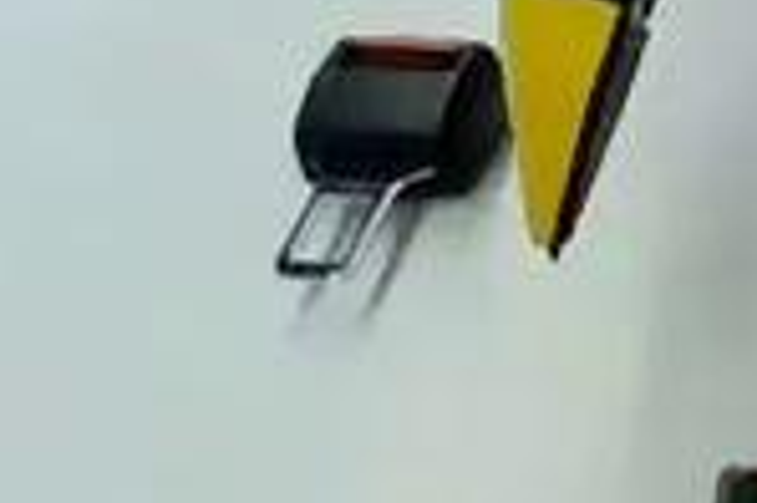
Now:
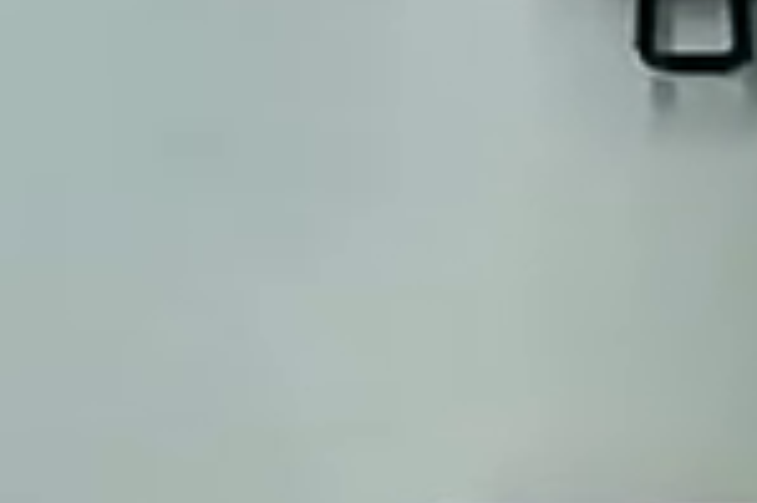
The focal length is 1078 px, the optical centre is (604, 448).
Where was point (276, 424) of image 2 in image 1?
out of view
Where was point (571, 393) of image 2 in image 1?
out of view
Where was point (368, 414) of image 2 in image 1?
out of view
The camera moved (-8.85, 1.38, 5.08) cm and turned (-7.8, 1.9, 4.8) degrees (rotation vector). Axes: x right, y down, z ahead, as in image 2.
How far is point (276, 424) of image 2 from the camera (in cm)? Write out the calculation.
Same point in image 1: out of view, so can't triangulate
Depth by eye ≈ 16.6 cm
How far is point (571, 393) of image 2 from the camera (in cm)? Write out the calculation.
Same point in image 1: out of view, so can't triangulate
Depth by eye ≈ 16.6 cm
